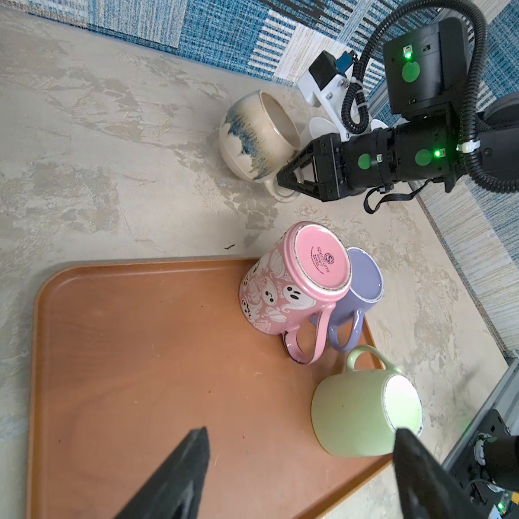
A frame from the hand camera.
<question>Measured from the tall pink ghost-printed mug at (296, 282), is the pale green mug at (365, 402) up or down in the camera frame?</question>
<answer>Down.</answer>
<question>From the camera's view, compared with the orange tray at (155, 363), is the pale green mug at (365, 402) right or left?</question>
<answer>Right.</answer>
<question>Which way along the image's horizontal axis does the tall pink ghost-printed mug at (296, 282) need to go to meet the orange tray at (155, 363)? Reply with left or right.</question>
<answer>Left.</answer>
<question>Is the tall pink ghost-printed mug at (296, 282) wider than 20 cm across? Yes or no?</question>
<answer>No.</answer>
